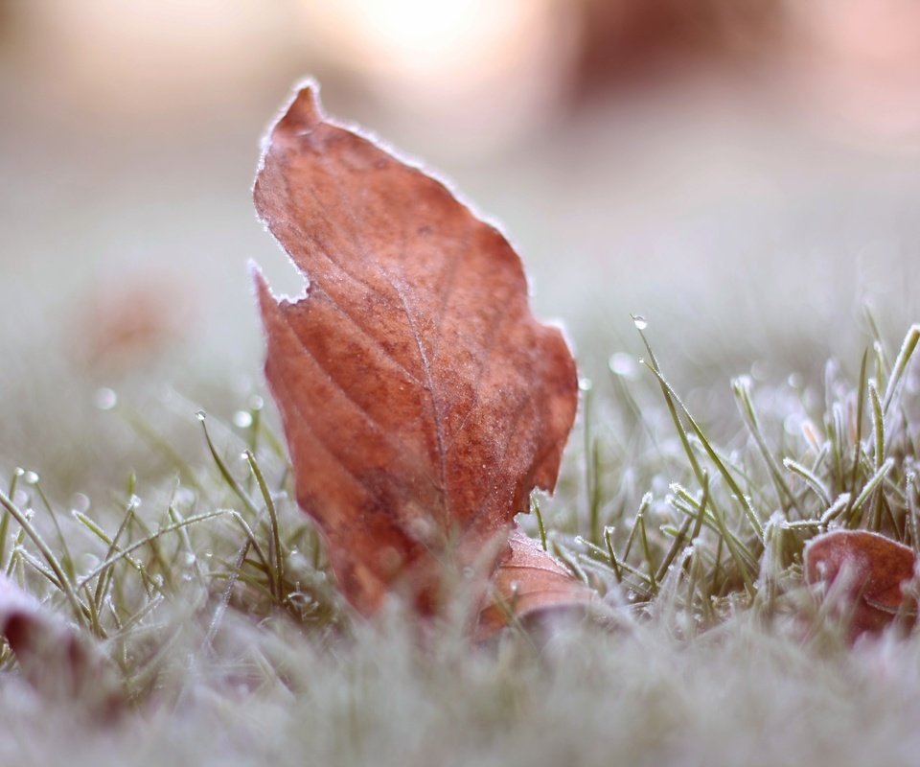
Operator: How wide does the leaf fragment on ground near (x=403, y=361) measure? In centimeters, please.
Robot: Approximately 3.9 cm.
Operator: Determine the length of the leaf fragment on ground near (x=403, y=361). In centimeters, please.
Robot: It comes to about 7.3 cm.
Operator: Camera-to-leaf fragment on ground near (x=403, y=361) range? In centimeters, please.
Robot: Approximately 20.9 cm.
